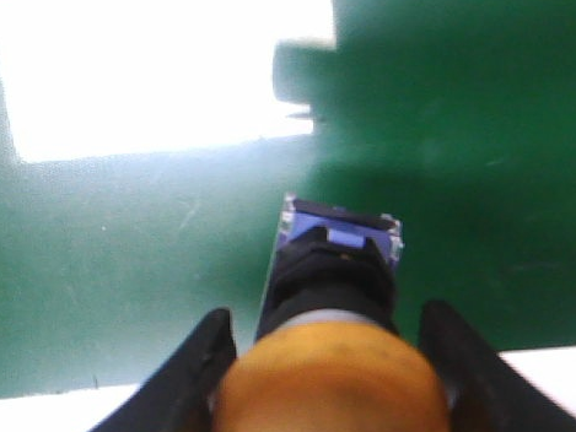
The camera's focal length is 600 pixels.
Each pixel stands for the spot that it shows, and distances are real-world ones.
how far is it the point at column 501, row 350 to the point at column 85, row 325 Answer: Approximately 14.8 cm
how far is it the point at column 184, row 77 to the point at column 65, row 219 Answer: Approximately 6.5 cm
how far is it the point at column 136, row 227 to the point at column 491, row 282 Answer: Approximately 12.4 cm
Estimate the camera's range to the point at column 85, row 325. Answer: Approximately 22.3 cm
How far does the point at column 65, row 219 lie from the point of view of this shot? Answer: Approximately 21.5 cm
